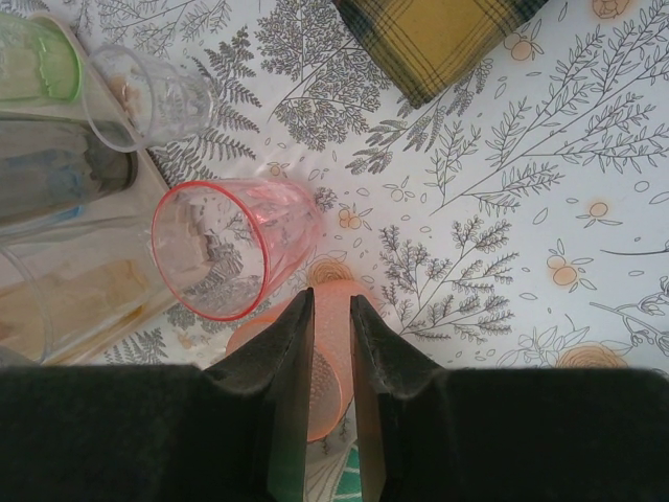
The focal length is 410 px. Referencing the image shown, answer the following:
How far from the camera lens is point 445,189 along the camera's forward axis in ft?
0.85

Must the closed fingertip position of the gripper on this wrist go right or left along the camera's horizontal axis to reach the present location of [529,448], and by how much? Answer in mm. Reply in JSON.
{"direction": "right", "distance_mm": 17}

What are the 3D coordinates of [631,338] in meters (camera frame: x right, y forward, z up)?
(0.173, 0.239, -0.052)

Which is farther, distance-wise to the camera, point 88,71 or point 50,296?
point 88,71

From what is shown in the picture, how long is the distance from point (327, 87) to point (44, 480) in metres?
0.27

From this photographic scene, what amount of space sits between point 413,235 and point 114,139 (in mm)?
222

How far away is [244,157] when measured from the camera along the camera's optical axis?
31.3 cm

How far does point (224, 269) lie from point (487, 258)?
8.37 inches

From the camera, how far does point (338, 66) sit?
26.4 centimetres

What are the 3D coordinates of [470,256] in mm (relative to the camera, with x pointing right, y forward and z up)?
(86, 264, -5)

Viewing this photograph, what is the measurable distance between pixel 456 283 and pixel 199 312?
0.542 ft

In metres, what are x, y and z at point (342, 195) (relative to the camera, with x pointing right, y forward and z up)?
(0.004, 0.288, 0.038)

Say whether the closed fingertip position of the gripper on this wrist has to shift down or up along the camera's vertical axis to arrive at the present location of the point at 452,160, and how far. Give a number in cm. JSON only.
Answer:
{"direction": "up", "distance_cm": 7.4}

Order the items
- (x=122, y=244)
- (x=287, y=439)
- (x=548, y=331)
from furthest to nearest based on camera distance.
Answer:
(x=122, y=244) → (x=548, y=331) → (x=287, y=439)

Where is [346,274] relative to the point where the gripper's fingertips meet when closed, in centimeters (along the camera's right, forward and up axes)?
(0.9, 15.5, 0.0)

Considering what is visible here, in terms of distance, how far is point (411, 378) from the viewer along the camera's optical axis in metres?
0.07

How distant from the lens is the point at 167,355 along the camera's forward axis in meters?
0.41

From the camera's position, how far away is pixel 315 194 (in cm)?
29.6

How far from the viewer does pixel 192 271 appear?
0.28 metres

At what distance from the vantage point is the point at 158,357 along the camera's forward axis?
1.383 ft

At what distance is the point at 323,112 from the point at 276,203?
78 millimetres

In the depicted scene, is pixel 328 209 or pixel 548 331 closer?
pixel 548 331

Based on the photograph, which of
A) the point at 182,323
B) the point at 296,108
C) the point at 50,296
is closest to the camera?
the point at 50,296

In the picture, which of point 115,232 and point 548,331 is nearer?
point 548,331

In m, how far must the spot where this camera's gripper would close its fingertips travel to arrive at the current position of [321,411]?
0.10

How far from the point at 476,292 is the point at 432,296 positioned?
0.03 meters

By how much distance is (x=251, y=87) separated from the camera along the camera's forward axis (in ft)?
0.96
